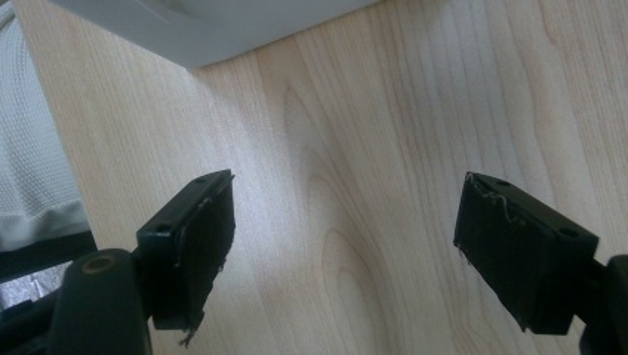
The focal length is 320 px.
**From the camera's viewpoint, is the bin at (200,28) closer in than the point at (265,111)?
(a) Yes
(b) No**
(a) Yes

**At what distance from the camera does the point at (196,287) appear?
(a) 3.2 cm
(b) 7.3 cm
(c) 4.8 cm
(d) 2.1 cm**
(b) 7.3 cm

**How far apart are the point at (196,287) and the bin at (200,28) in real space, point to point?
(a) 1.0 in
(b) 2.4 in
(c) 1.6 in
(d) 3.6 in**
(d) 3.6 in

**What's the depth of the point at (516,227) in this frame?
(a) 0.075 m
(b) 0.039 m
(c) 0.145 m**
(a) 0.075 m

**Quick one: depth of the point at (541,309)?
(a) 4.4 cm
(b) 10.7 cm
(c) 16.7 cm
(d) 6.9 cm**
(d) 6.9 cm

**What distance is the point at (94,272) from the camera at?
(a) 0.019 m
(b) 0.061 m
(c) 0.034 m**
(b) 0.061 m

